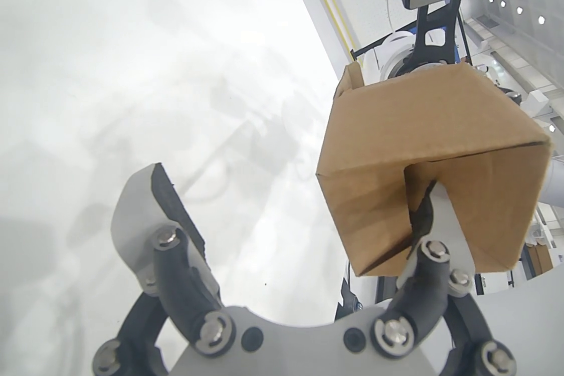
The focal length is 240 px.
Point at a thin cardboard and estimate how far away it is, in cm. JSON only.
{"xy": [442, 123], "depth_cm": 10.0}
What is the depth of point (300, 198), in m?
0.404
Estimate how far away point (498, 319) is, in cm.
38.0
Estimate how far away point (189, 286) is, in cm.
6.4
